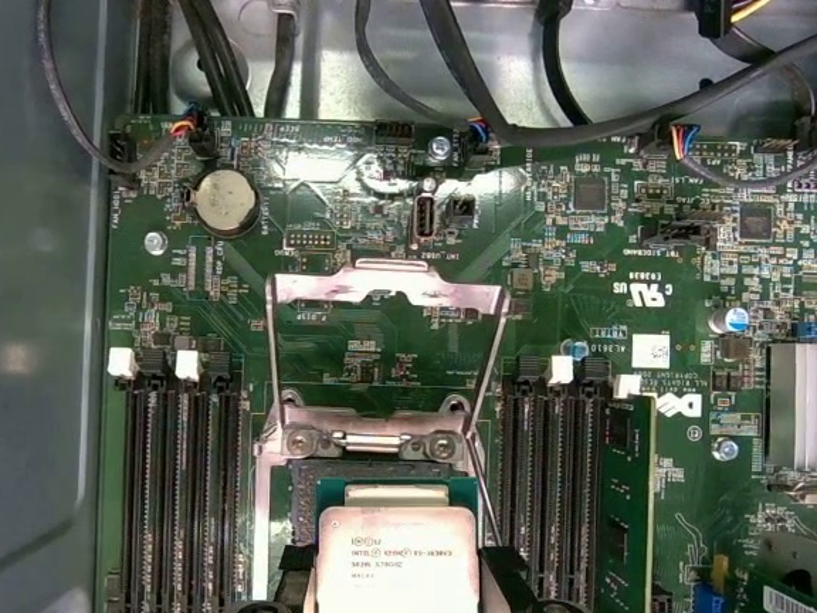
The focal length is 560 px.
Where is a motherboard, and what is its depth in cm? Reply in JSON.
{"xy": [373, 301], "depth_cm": 18.9}
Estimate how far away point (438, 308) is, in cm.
18.9
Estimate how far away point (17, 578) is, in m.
0.147
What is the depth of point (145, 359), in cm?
17.2
